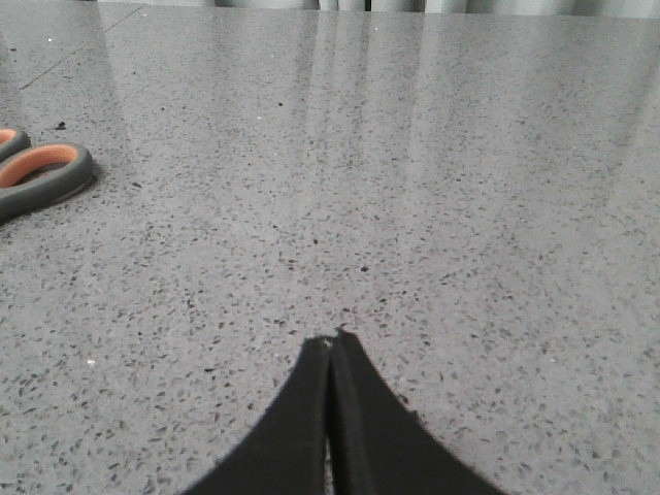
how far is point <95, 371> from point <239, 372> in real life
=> Around 46 millimetres.
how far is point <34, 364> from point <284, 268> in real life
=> Around 92 millimetres.
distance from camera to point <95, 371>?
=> Around 164 millimetres.
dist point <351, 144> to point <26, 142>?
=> Around 176 millimetres.
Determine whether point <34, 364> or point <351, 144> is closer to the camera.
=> Point <34, 364>.
